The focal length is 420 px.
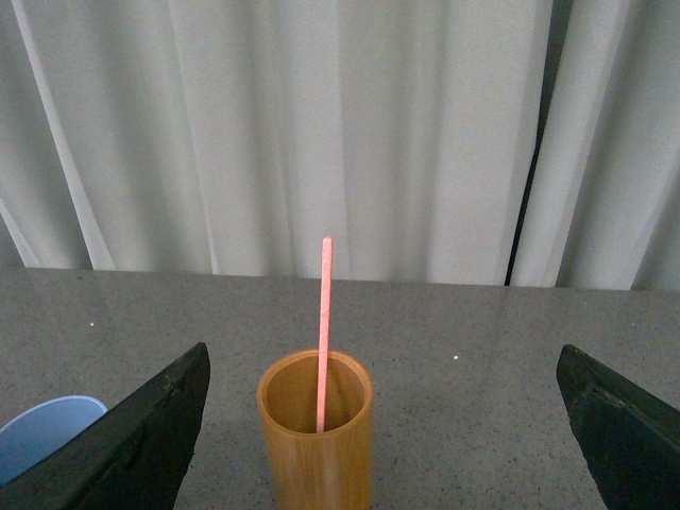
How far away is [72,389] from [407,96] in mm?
529

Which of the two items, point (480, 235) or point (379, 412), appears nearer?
point (379, 412)

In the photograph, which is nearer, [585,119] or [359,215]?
[585,119]

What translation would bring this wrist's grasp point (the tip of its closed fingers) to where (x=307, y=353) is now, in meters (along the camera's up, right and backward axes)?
(-0.048, -0.033, -0.222)

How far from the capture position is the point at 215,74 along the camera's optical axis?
51.2 cm

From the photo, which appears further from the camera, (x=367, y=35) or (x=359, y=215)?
(x=359, y=215)

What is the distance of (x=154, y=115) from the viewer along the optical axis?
592 mm

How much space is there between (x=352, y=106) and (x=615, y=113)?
0.337 metres

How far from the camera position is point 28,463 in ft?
0.983

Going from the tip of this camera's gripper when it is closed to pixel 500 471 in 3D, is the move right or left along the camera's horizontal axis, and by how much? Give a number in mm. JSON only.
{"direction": "right", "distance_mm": 135}

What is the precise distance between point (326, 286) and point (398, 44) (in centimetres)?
34.5

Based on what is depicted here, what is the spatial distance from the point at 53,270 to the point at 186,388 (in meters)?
0.755

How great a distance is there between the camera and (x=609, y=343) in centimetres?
52.1

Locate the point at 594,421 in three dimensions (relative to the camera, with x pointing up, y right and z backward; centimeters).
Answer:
(-3.3, 5.2, -8.6)

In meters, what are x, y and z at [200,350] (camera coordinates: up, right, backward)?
(-0.020, -0.032, -0.095)

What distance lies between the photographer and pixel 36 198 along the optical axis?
0.644 m

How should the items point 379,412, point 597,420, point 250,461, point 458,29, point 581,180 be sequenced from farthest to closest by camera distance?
1. point 581,180
2. point 458,29
3. point 379,412
4. point 250,461
5. point 597,420

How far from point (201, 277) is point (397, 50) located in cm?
43.4

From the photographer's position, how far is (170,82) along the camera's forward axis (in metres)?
0.559

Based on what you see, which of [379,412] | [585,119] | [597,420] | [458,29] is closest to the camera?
[597,420]

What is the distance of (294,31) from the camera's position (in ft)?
1.620

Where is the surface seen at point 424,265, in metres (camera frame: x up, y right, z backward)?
(-0.007, 0.129, -0.655)

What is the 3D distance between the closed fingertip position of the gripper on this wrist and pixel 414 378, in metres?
0.398

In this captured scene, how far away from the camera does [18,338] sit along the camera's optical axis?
550 millimetres

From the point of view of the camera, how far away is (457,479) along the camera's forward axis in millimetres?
369

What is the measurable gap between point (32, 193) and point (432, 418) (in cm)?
65.6

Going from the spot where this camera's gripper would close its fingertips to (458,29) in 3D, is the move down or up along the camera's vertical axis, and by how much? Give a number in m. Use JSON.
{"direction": "up", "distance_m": 0.283}
